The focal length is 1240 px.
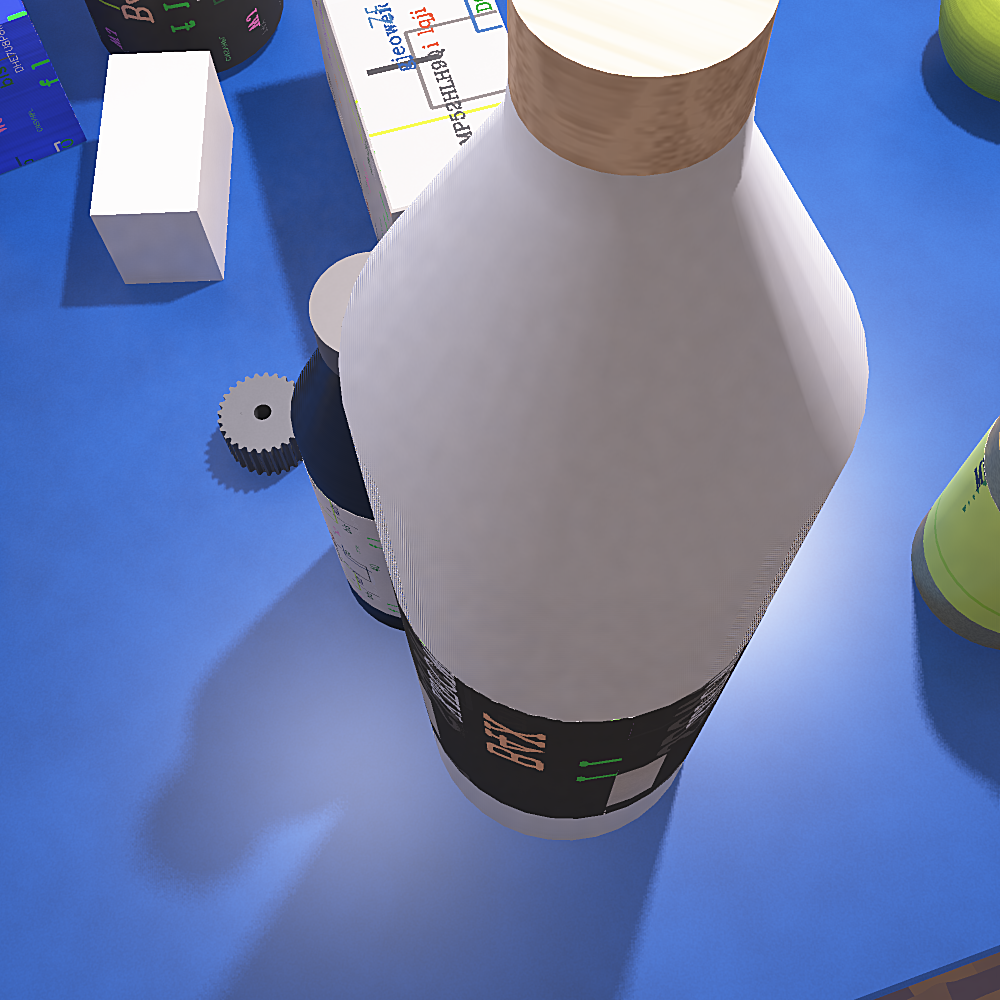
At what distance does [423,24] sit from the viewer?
1.403ft

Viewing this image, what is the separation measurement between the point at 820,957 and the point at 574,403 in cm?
28.1

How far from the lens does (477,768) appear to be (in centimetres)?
34.0

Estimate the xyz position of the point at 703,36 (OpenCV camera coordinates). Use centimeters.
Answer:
(2.2, -4.9, 13.1)

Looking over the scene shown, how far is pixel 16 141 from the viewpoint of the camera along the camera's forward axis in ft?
1.654

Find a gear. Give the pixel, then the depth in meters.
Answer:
(260, 424), 0.443 meters

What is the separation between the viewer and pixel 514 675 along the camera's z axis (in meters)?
0.238

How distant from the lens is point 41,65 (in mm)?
479

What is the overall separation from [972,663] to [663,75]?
34.2 centimetres

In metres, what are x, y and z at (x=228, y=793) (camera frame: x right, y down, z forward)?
(-0.090, 0.097, 0.409)

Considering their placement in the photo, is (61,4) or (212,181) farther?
(61,4)

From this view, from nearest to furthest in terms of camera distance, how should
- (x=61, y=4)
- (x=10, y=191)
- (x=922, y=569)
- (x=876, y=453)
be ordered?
(x=922, y=569) < (x=876, y=453) < (x=10, y=191) < (x=61, y=4)

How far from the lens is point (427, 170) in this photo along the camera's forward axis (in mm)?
402

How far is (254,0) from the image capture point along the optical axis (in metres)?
0.512

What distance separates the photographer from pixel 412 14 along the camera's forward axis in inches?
16.91

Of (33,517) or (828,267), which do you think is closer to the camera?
(828,267)

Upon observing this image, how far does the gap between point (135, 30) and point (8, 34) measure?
5.8cm

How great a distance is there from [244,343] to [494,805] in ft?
0.684
